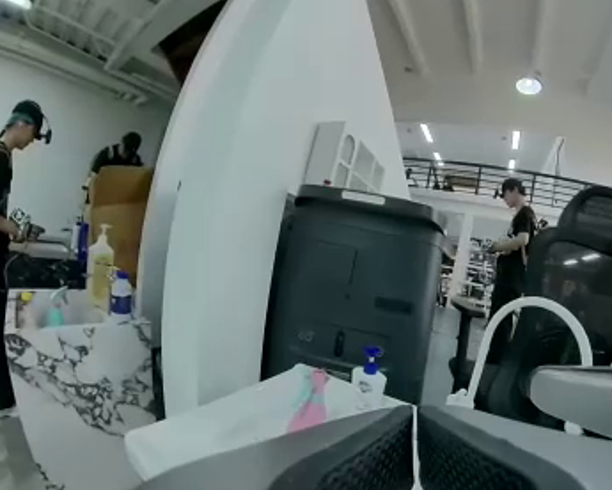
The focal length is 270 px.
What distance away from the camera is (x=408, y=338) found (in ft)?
2.424

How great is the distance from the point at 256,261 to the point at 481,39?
22.071 ft

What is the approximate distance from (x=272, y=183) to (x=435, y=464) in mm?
810

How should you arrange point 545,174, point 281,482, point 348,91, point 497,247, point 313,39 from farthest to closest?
1. point 545,174
2. point 348,91
3. point 497,247
4. point 313,39
5. point 281,482

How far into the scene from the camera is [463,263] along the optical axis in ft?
16.486

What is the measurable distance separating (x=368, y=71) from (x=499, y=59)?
4397 millimetres

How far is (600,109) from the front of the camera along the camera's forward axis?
10.547 feet

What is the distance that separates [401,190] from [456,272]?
2.533m

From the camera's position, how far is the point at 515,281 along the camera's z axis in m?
1.604

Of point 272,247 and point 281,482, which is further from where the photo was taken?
point 272,247

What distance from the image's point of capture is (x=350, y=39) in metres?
2.338

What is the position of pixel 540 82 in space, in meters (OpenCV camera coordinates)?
(4.412, -3.670, 3.727)

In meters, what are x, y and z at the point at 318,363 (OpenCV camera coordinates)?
(0.024, 0.377, 0.830)

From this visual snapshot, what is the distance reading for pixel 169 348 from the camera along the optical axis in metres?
0.796

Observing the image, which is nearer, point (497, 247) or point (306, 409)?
point (306, 409)

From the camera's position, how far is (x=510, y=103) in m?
4.573

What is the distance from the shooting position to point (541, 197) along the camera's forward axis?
469.9 centimetres

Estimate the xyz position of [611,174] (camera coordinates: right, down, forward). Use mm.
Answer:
(6659, -1981, 3449)

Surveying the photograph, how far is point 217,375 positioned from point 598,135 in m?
7.699

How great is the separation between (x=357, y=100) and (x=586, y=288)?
269.9 centimetres

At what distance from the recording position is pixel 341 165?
2.276 meters

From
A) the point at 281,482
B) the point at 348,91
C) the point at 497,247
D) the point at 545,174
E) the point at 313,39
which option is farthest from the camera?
the point at 545,174

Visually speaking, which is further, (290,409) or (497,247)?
(497,247)
